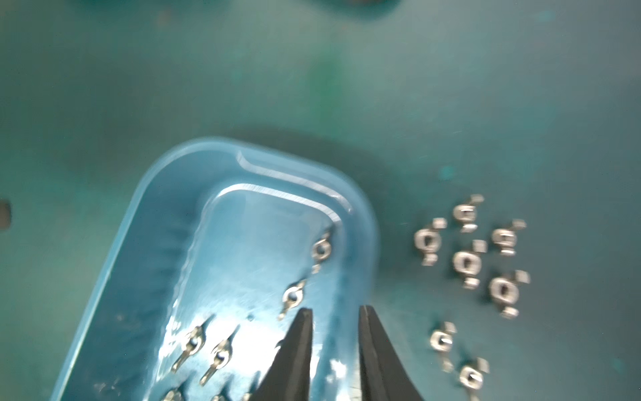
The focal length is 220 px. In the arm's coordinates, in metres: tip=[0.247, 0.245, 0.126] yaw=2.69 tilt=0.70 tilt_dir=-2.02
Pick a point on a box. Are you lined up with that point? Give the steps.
Box: at (156, 243)
Where the gripper would land if lowered straight down: (321, 289)
Gap right in the picture ≈ -0.128 m
Gap up in the picture ≈ 0.036 m
Picture right, in the arm's axes = (cos(yaw), sin(yaw)) = (cos(2.69), sin(2.69)) = (-0.900, 0.436)
Picture up, in the arm's axes = (-sin(yaw), cos(yaw)) = (-0.436, -0.900)
Move = gap right × picture right + gap up × picture up = -0.128 × (-0.900, 0.436) + 0.036 × (-0.436, -0.900) = (0.100, -0.088) m
Target = tip + move = (0.247, 0.245) + (0.100, -0.088) = (0.347, 0.157) m
Length of the move = √(0.100² + (-0.088)²) = 0.133 m
Lined up (within 0.02 m)? 0.133 ≥ 0.02, so no
